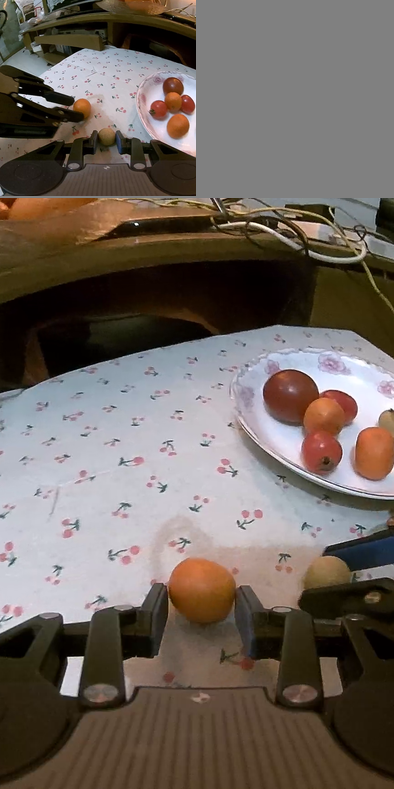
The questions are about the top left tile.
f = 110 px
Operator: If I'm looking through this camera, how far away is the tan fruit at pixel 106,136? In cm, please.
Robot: 12.8 centimetres
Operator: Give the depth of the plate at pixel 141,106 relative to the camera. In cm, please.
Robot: 16.0 centimetres
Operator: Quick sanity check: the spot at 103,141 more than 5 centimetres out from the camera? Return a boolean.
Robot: True
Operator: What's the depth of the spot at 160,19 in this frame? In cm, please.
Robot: 20.9 centimetres
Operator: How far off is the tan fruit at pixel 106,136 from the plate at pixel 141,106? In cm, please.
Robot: 7.3 centimetres
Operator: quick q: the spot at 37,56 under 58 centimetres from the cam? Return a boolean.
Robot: False
